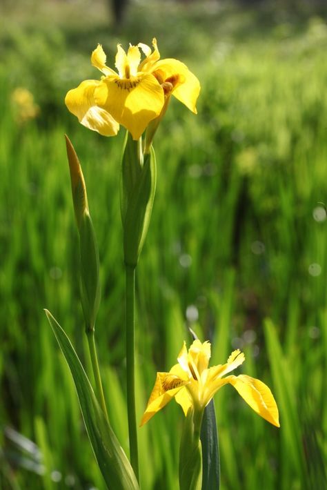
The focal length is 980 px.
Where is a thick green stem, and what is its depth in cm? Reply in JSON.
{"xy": [132, 370], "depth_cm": 60.3}
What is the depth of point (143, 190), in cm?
62.0
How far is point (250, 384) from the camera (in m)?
0.58
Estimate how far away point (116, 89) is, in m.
0.58
